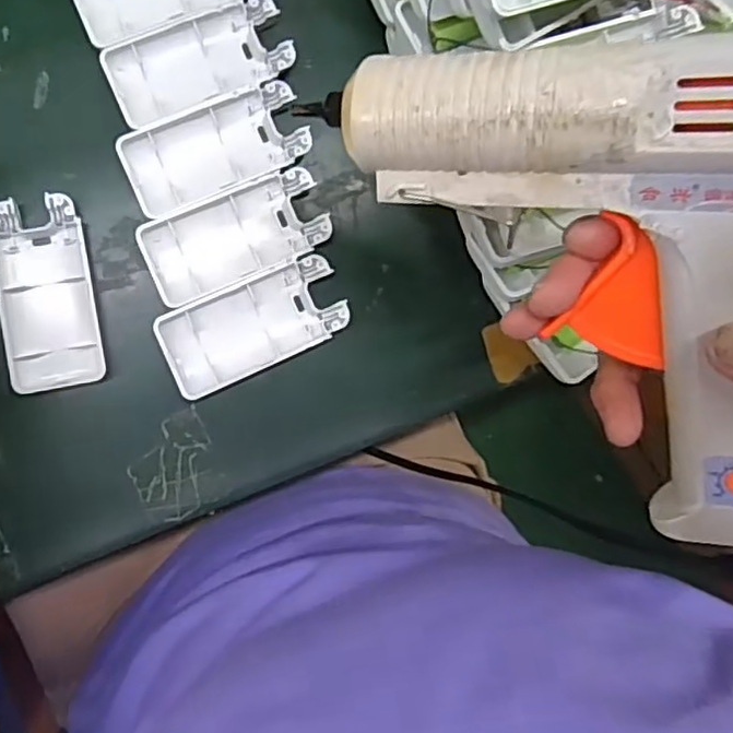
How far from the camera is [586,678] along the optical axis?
0.245 metres

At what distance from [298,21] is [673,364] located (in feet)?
0.835

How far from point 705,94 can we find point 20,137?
0.299 m

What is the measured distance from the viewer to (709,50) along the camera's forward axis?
184mm

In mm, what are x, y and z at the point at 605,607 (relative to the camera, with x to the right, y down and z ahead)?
(88, 89, 280)

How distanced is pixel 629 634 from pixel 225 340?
213 millimetres

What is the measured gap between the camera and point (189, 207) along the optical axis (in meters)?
0.327

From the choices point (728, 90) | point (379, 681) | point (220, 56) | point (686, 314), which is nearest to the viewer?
point (728, 90)

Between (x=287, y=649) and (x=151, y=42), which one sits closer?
(x=287, y=649)

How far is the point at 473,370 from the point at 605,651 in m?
0.159

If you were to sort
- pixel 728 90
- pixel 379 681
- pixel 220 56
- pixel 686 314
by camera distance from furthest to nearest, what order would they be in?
1. pixel 220 56
2. pixel 379 681
3. pixel 686 314
4. pixel 728 90

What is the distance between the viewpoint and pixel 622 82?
18.9 centimetres

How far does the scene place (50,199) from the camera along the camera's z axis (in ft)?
1.018

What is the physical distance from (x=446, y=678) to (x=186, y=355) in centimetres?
18.6

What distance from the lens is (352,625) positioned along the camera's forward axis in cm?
28.0

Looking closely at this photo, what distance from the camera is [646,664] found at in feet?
0.826

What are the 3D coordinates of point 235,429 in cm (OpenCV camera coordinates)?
(-7.0, 3.2, 35.3)

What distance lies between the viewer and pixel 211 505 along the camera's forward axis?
34.9 cm

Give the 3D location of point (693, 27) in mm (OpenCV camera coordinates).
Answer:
(141, -150, 305)

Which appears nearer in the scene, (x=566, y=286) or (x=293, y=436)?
(x=566, y=286)

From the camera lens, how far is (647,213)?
0.679ft

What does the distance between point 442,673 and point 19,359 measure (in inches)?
9.09

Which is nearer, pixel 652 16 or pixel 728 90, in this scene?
pixel 728 90
